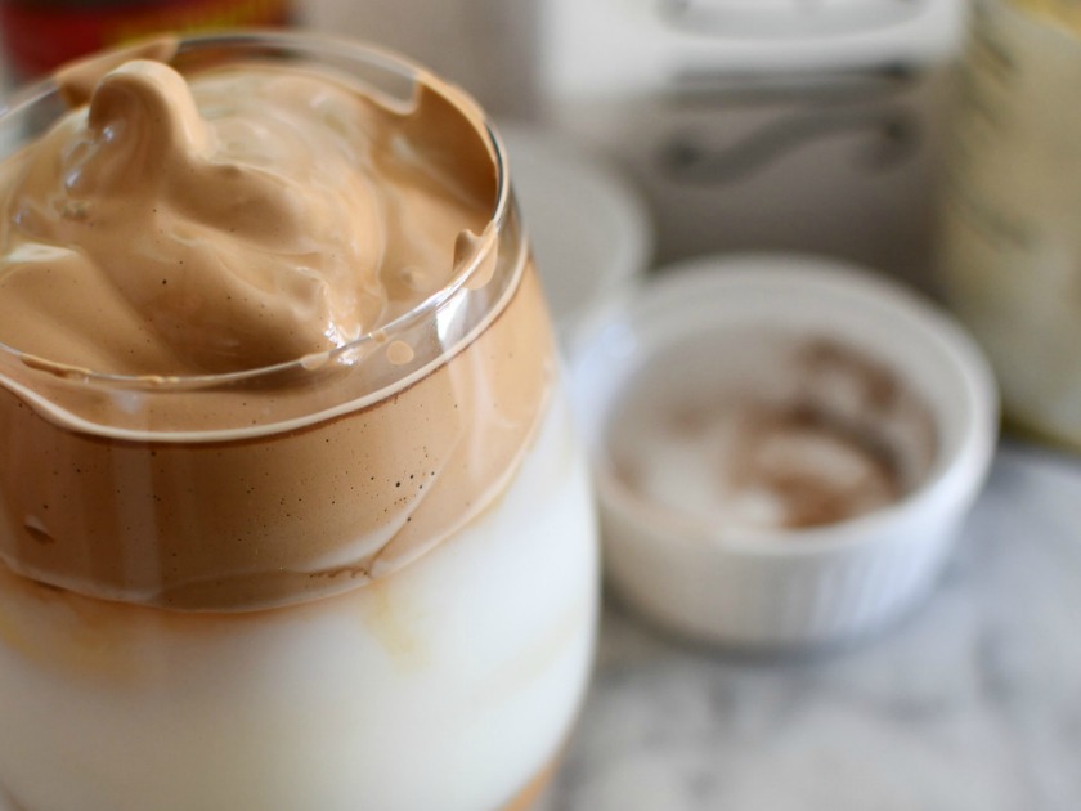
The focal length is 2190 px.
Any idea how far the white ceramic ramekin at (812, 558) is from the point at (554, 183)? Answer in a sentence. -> My estimate is 114 mm.
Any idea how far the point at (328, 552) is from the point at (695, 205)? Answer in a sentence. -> My estimate is 192 mm.
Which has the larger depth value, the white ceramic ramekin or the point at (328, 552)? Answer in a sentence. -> The white ceramic ramekin, it's more distant.
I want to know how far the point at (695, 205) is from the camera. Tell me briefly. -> Approximately 407 mm.
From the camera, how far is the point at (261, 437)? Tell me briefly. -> 227 mm.
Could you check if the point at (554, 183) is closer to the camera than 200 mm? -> nope
